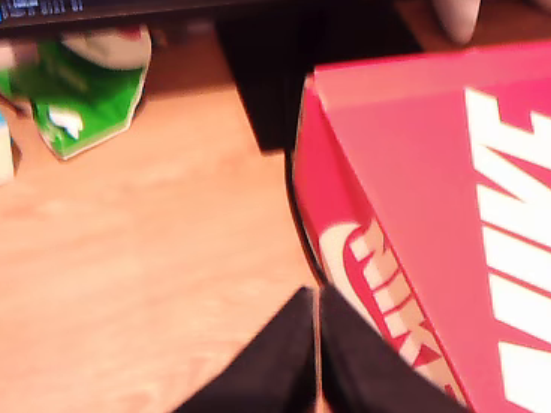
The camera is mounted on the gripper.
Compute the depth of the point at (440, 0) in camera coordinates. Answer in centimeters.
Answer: 65.0 centimeters
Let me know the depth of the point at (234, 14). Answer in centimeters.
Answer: 47.4 centimeters
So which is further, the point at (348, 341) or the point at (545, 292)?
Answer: The point at (545, 292)
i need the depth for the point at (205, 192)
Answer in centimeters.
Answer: 51.6 centimeters
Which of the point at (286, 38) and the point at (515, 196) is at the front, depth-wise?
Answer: The point at (515, 196)
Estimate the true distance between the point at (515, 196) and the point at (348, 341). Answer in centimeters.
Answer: 30.0 centimeters
